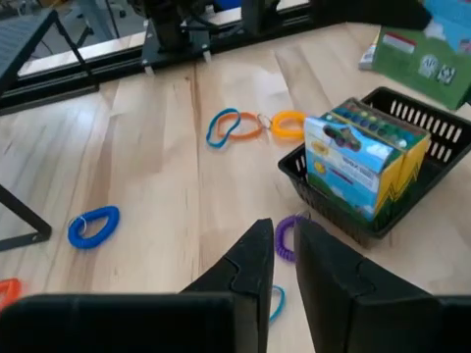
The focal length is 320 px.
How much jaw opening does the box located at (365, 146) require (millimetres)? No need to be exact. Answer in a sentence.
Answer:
The box located at (365, 146) is roughly 89 mm across.
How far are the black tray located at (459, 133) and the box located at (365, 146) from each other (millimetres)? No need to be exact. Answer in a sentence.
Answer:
The black tray located at (459, 133) and the box located at (365, 146) sit about 138 mm from each other.
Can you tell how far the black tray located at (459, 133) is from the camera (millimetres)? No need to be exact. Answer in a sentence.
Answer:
Along the camera's viewing axis, the black tray located at (459, 133) is 289 mm out.
